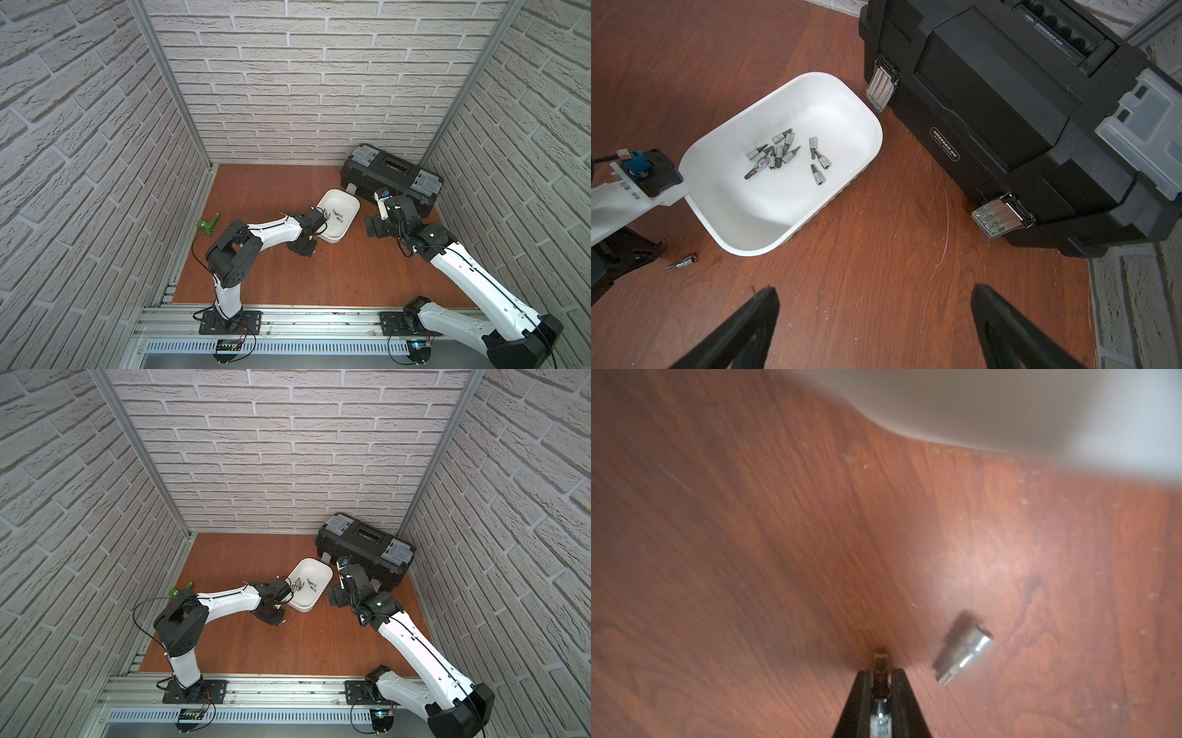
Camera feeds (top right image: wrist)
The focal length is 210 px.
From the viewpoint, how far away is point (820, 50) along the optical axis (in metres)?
0.416

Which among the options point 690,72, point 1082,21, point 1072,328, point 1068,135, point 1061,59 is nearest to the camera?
point 1068,135

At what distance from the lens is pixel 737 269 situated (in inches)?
10.92

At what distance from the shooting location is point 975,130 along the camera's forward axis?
25.2 cm

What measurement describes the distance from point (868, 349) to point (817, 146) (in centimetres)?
28.4

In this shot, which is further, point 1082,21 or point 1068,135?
point 1082,21

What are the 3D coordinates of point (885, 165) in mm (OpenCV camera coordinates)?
(15, -26, 351)

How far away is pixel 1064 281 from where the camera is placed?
0.332 metres

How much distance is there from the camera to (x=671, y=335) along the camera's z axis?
0.815 feet

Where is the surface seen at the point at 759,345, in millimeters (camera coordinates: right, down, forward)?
(-44, 58, 78)

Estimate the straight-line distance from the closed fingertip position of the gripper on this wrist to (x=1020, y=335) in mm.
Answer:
54

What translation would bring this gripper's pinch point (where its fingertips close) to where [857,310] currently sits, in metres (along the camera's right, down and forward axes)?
(-0.027, 0.112, 0.187)

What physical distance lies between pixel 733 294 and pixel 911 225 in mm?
256

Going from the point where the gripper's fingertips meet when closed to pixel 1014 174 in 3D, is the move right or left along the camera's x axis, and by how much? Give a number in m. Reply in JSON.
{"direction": "right", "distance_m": 0.157}

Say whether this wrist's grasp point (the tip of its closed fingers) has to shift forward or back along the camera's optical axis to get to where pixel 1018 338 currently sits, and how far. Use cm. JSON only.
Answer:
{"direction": "back", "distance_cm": 2.3}

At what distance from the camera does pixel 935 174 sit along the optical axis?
0.356 metres

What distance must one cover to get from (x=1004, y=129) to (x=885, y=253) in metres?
0.214

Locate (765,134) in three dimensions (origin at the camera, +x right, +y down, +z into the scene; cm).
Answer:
(-17.6, -7.0, 32.9)

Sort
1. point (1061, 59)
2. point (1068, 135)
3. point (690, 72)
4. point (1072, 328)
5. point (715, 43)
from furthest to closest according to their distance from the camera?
point (715, 43)
point (690, 72)
point (1072, 328)
point (1061, 59)
point (1068, 135)

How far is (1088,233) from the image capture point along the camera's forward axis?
0.686ft

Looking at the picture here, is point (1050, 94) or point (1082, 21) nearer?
point (1050, 94)

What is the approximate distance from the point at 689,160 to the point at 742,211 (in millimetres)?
86

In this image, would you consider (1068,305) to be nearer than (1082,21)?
No

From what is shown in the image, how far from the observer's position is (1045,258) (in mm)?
338

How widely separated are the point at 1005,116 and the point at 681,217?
0.423m

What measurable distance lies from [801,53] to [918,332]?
48.9 cm

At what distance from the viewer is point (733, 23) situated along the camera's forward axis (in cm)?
40.6
